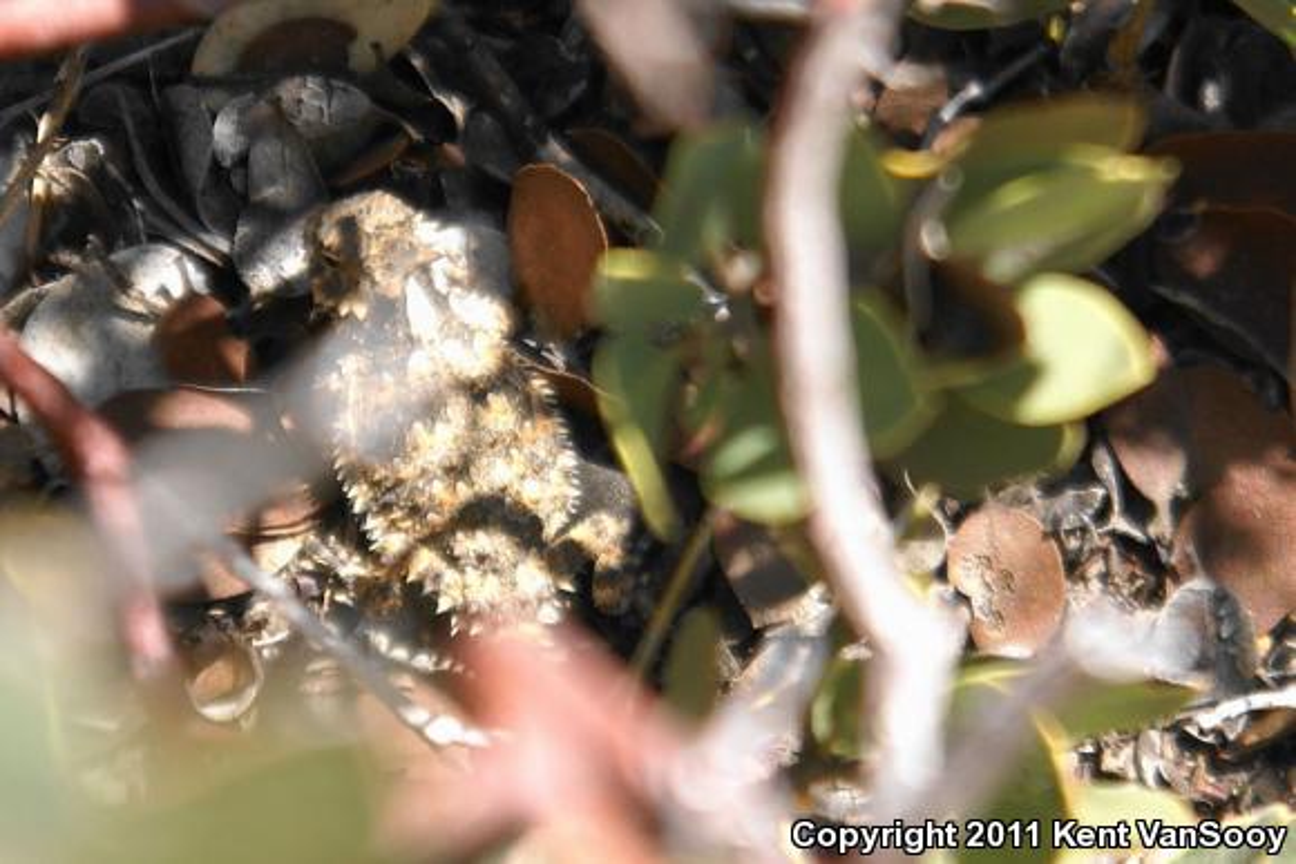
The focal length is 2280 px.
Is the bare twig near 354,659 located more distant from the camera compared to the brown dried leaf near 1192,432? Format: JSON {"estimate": false}
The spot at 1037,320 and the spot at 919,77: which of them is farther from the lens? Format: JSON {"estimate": "spot at 919,77"}
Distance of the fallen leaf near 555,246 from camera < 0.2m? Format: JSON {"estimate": false}
